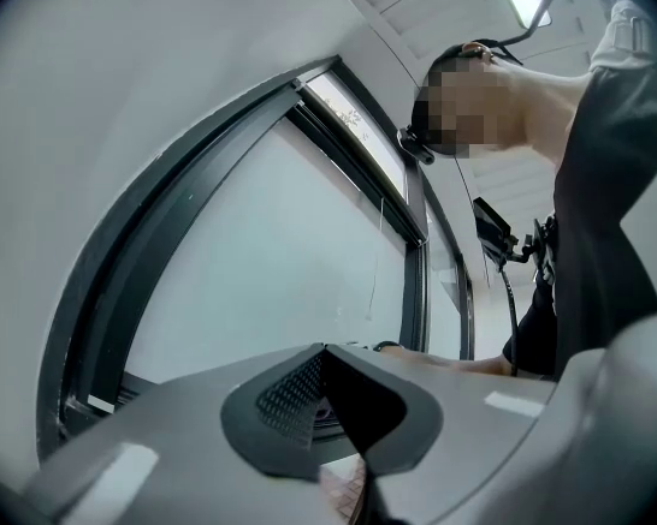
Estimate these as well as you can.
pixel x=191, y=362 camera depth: 22.1 cm.
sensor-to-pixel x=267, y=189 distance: 37.4 cm.
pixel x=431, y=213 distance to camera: 148.0 cm.
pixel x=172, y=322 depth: 21.4 cm.
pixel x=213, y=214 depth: 28.6 cm.
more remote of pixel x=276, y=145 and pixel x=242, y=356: Pixel x=276, y=145.
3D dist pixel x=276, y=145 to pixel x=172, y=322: 44.3 cm.
